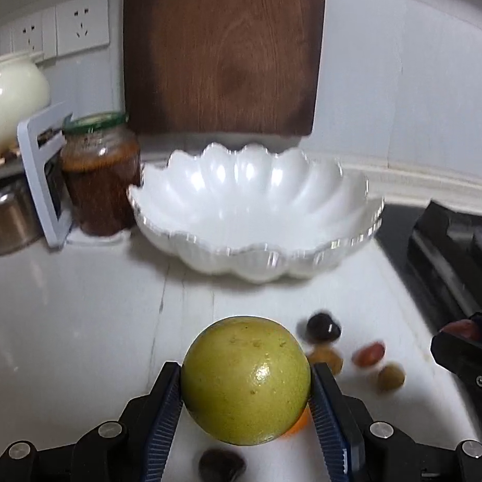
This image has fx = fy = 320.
Of the green round fruit at x=244, y=369 and the green-lidded jar at x=102, y=153, the one farther from the camera is the green-lidded jar.
Seen from the camera, the white bowl at x=255, y=214 lies at a depth of 16 inches.
Going straight from the green-lidded jar at x=102, y=153 to the white bowl at x=255, y=214 covers 8 inches.
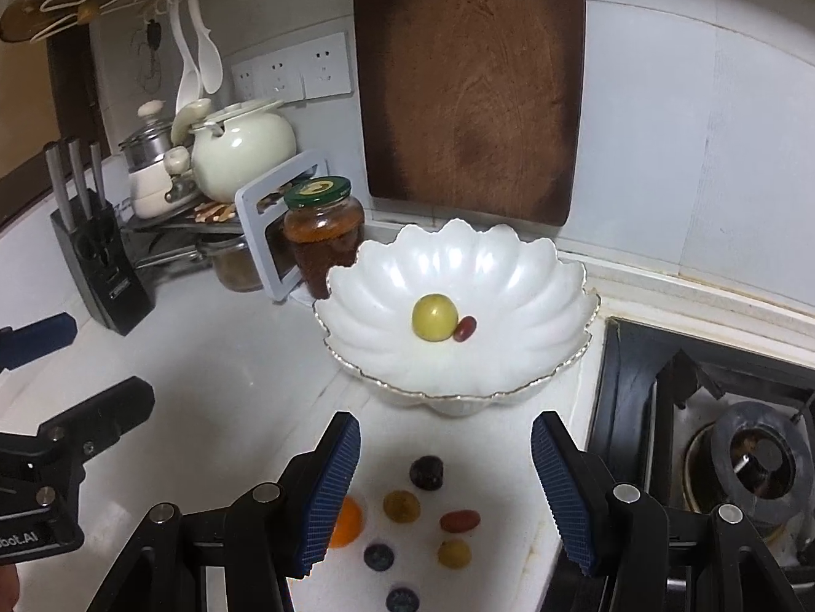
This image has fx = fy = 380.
Of the wooden cutting board at x=469, y=14 and the white scalloped bowl at x=533, y=308, the one farther from the camera is the white scalloped bowl.
Seen from the camera, the gas stove at x=660, y=389 lies at a depth of 12 inches.
Going straight from the wooden cutting board at x=469, y=14 to the gas stove at x=660, y=389 covers 16 inches.
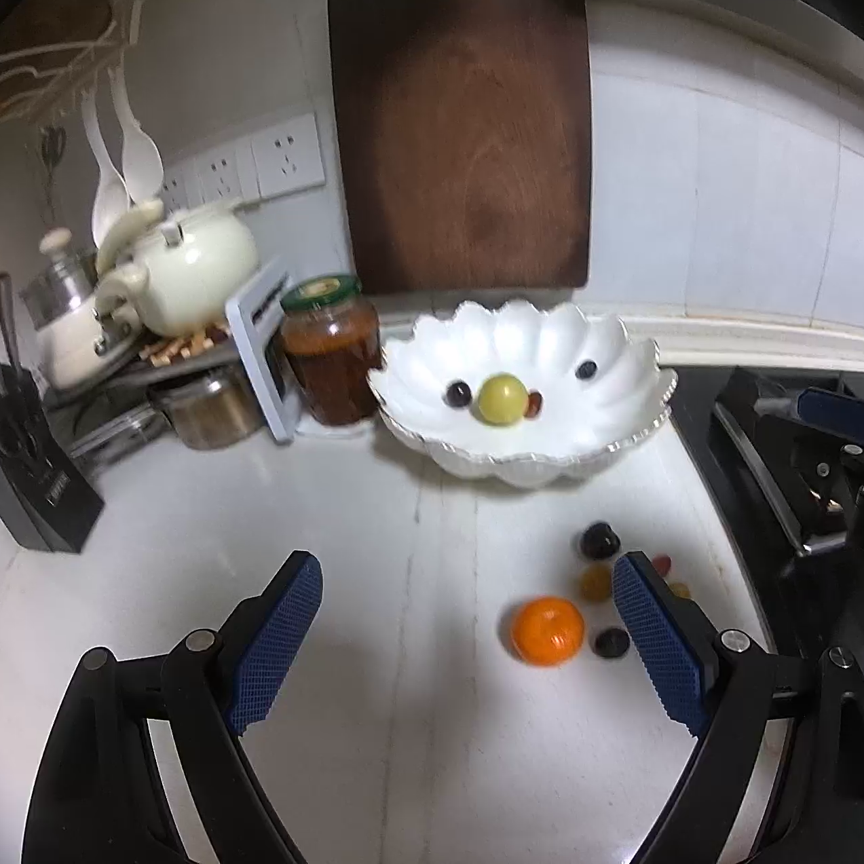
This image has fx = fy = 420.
Of the green round fruit at x=503, y=396 and the orange at x=548, y=626, the one farther from the camera is the green round fruit.
Seen from the camera, the white bowl at x=586, y=421 lies at a depth of 16 inches.
Going straight from the white bowl at x=586, y=421 to the cream pot at x=179, y=268 covers 17 inches.
